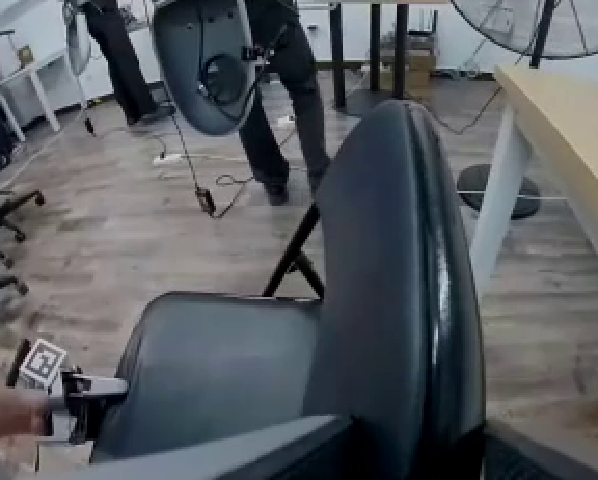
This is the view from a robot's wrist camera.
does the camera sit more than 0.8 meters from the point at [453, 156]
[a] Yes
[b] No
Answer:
a
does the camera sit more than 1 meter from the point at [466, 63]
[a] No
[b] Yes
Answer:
b
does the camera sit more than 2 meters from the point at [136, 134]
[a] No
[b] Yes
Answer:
b
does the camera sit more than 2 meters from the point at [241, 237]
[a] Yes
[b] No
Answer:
b
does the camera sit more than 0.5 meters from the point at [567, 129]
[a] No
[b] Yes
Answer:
a
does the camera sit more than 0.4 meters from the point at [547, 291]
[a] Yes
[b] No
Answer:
a
